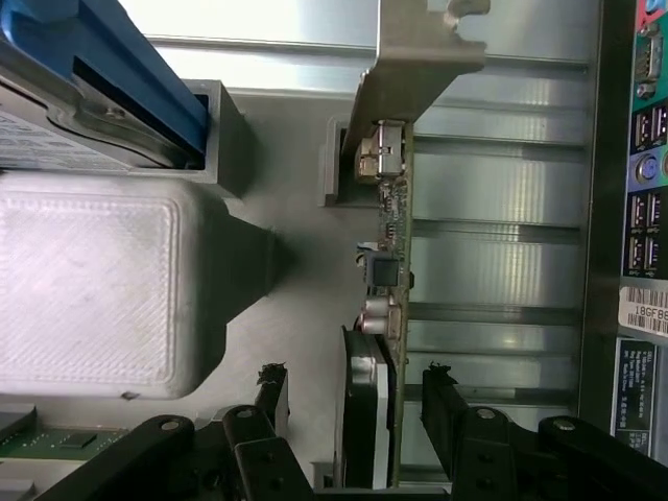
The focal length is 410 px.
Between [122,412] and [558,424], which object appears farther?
[122,412]

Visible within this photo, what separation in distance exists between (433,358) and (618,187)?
113 mm

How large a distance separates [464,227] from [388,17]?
0.465 feet

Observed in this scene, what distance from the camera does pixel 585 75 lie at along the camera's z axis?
0.195 m

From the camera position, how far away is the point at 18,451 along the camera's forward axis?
0.554ft

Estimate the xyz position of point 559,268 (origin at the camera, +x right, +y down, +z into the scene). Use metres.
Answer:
(0.110, 0.006, 0.197)

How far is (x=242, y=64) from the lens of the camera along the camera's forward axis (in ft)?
0.639

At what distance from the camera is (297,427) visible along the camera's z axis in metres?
0.194

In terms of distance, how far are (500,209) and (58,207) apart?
7.38 inches

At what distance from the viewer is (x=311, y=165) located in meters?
0.192

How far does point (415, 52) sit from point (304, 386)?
159 millimetres

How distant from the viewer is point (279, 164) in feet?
0.627

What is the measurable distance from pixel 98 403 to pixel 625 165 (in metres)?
0.262

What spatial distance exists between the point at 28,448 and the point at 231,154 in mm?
150

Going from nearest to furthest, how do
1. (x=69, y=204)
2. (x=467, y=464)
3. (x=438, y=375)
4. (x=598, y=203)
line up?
(x=69, y=204) → (x=467, y=464) → (x=438, y=375) → (x=598, y=203)

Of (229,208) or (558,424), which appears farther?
(229,208)

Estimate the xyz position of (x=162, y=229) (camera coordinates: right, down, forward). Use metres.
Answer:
(-0.021, -0.003, 0.049)

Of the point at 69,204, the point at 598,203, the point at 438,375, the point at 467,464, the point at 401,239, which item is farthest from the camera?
the point at 598,203

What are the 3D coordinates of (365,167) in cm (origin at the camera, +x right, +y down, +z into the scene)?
(1.0, -2.7, 12.8)

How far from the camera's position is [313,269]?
192 mm

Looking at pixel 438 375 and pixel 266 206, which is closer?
pixel 438 375

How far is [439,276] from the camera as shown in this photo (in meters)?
0.198

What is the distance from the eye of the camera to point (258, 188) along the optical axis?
0.191 meters
